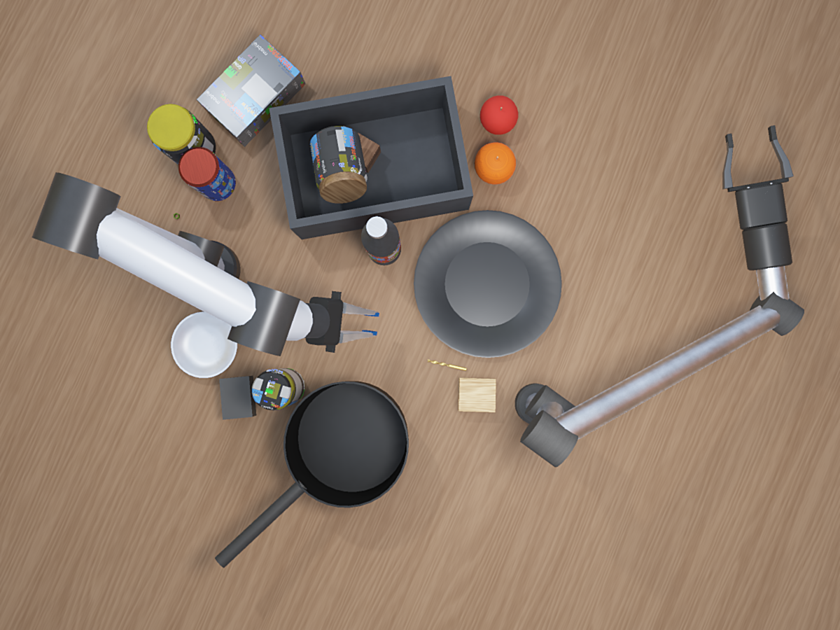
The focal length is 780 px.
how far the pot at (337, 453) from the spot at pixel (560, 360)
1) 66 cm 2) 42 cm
2)
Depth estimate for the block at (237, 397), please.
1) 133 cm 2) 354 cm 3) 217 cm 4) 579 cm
1)
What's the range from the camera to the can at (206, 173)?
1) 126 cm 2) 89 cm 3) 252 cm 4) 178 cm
1)
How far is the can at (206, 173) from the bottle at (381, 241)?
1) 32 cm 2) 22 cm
1)
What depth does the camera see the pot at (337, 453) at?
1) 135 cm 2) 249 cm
1)
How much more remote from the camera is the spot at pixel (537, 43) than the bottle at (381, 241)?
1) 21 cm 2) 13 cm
1)
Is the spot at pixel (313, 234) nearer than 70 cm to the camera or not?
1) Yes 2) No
2)
